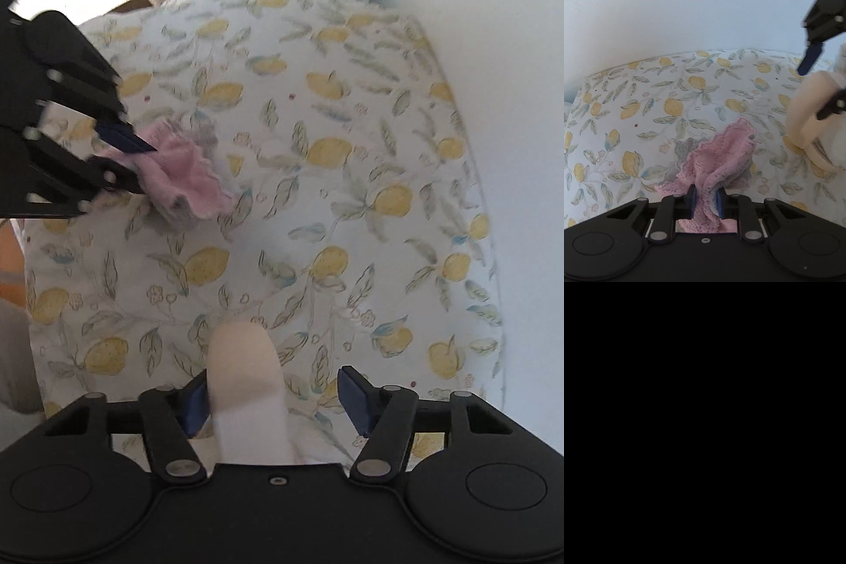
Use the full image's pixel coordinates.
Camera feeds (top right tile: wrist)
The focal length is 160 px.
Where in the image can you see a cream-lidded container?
[812,117]

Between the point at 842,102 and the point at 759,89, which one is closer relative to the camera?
the point at 842,102

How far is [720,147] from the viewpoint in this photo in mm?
147

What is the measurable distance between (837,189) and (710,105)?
27.8 cm

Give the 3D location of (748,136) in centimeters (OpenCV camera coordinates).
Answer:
(3.7, -0.4, 13.7)

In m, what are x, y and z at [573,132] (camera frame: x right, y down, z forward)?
(-0.279, -0.022, 0.266)

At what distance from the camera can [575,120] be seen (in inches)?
11.07

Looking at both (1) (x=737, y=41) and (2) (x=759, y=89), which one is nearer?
(2) (x=759, y=89)

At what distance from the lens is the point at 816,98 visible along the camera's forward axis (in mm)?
133

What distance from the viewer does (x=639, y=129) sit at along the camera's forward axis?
0.26m

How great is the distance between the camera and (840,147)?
0.566 ft

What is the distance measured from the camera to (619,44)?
30.5 centimetres

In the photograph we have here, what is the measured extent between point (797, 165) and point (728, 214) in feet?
0.62

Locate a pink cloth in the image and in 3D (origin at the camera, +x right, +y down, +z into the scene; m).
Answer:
[719,156], at (0.013, 0.014, 0.144)

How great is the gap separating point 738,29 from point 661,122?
0.29 metres

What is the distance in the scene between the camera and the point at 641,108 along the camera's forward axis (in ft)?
0.94

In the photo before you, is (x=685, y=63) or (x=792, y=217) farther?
(x=685, y=63)

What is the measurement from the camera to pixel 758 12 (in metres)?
0.28

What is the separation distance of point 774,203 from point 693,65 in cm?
33.9
